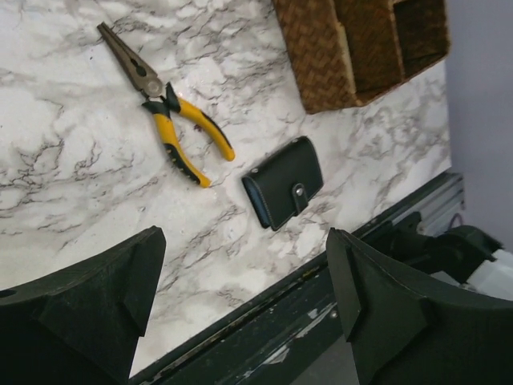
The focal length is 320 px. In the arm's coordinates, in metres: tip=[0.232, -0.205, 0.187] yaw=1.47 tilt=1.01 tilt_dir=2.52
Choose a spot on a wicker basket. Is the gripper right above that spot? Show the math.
Wicker basket: at (355, 50)
Going straight down, the gripper lands at: (134, 209)
Offset right in the image ≈ 0.288 m
Offset up in the image ≈ 0.205 m
Image right, in the arm's axes = (cos(yaw), sin(yaw)) = (cos(1.47), sin(1.47)) = (0.101, 0.995)
Image up, in the arm's axes = (-sin(yaw), cos(yaw)) = (-0.995, 0.101)
Move = offset right × image right + offset up × image up = 0.288 × (0.101, 0.995) + 0.205 × (-0.995, 0.101) = (-0.175, 0.307) m
Target = tip + move = (0.232, -0.205) + (-0.175, 0.307) = (0.057, 0.102) m
Distance to move = √((-0.175)² + 0.307²) = 0.353 m
Lined up (within 0.02 m)? 0.353 ≥ 0.02, so no
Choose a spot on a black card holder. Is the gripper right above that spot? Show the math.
Black card holder: at (280, 186)
Going straight down, the gripper lands at: (134, 209)
Offset right in the image ≈ 0.160 m
Offset up in the image ≈ 0.020 m
Image right, in the arm's axes = (cos(yaw), sin(yaw)) = (cos(1.47), sin(1.47)) = (0.101, 0.995)
Image up, in the arm's axes = (-sin(yaw), cos(yaw)) = (-0.995, 0.101)
Move = offset right × image right + offset up × image up = 0.160 × (0.101, 0.995) + 0.020 × (-0.995, 0.101) = (-0.004, 0.161) m
Target = tip + move = (0.232, -0.205) + (-0.004, 0.161) = (0.228, -0.044) m
Distance to move = √((-0.004)² + 0.161²) = 0.161 m
Lined up (within 0.02 m)? 0.161 ≥ 0.02, so no
